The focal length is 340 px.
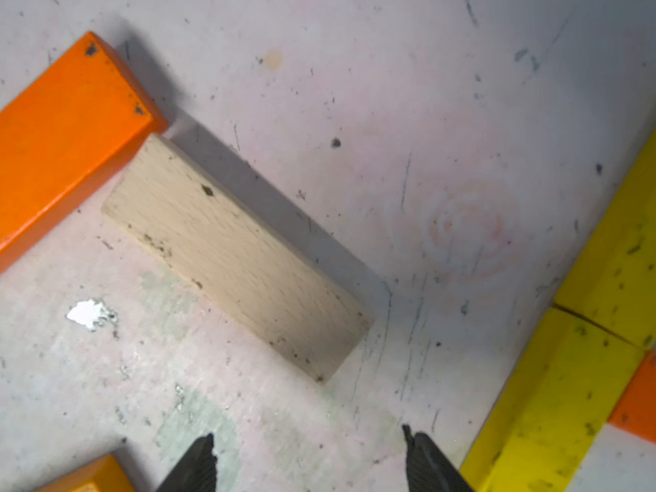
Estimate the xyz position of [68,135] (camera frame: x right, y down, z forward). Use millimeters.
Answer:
(-79, -31, 98)

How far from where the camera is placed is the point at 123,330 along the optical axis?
11.9 cm

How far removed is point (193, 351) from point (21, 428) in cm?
7.2

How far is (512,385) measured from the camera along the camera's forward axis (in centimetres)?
13.3

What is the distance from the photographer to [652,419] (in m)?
0.128

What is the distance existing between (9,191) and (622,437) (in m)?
0.235

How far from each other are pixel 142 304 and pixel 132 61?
77mm

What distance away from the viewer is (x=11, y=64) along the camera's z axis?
10.7 centimetres

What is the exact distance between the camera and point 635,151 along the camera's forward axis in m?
0.131

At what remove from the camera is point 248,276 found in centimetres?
10.8

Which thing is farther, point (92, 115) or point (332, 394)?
point (332, 394)

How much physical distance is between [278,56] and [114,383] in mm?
124

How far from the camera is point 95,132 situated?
9.9 cm

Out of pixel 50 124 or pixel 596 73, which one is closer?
pixel 50 124

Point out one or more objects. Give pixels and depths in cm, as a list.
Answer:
- tan block (238, 255): 10.7 cm
- orange block (15, 166): 9.8 cm

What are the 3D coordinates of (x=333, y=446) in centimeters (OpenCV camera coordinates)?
(0.1, 7.2, 13.2)

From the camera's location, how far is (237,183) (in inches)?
4.61
